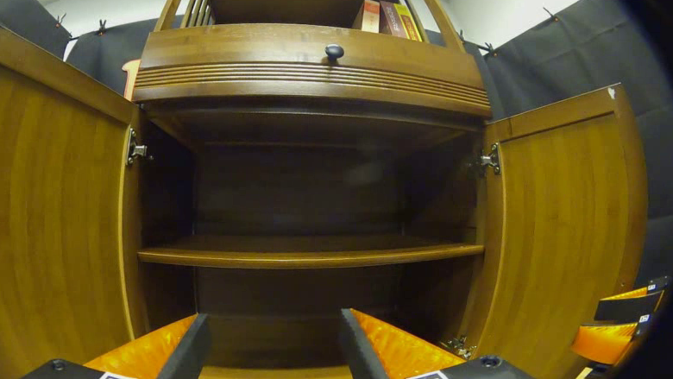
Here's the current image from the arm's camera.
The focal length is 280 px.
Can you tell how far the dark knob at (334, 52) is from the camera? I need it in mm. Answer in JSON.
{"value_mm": 323}

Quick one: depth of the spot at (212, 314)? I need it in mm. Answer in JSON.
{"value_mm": 594}

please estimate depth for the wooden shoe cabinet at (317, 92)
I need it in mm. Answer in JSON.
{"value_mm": 323}

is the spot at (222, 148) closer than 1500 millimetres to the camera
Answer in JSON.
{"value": true}

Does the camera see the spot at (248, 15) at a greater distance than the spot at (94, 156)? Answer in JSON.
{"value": true}

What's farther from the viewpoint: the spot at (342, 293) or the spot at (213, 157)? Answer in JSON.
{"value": "spot at (342, 293)"}

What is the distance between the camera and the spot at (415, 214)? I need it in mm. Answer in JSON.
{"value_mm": 654}

